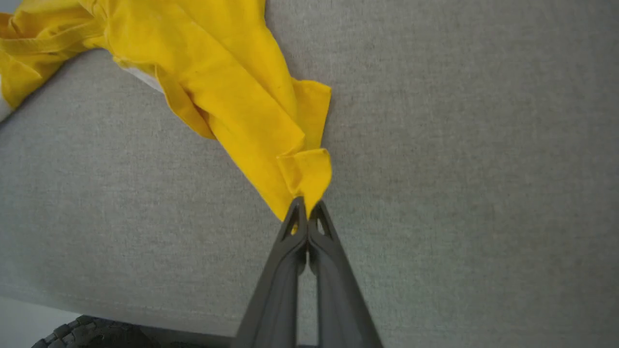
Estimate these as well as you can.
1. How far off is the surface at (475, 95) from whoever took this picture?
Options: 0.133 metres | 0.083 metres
0.133 metres
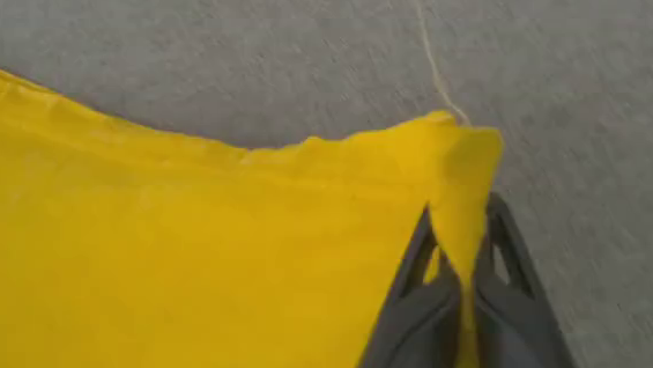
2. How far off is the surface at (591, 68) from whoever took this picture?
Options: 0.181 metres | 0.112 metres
0.181 metres
